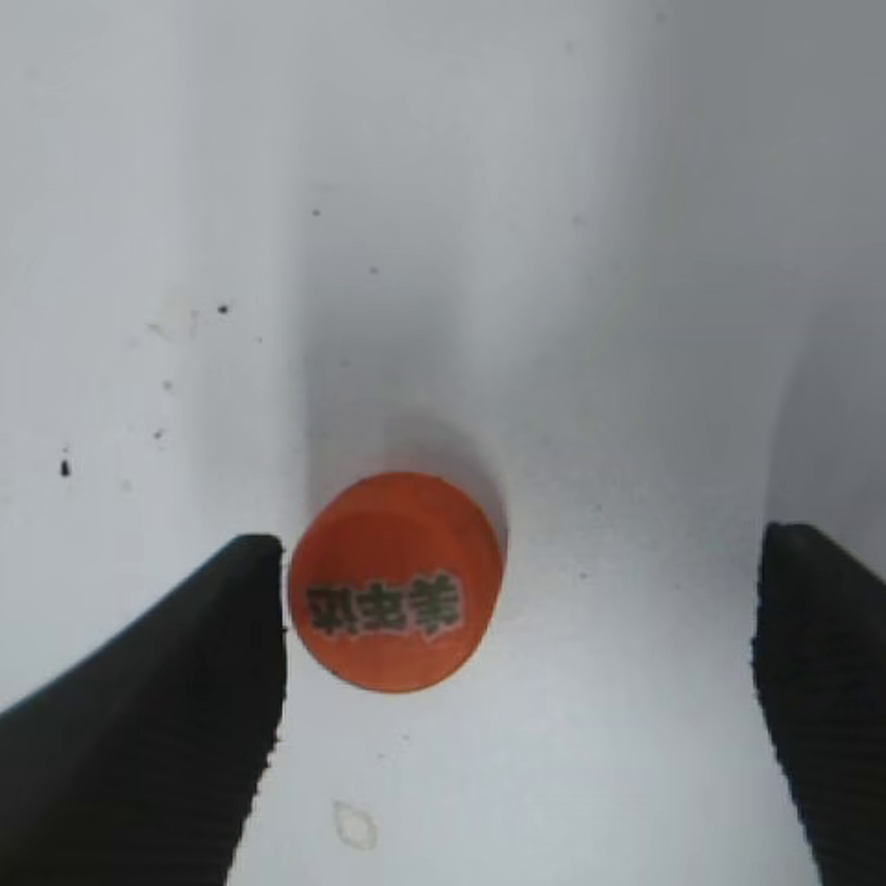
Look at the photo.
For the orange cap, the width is 0.028m.
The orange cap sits 0.121m from the camera.
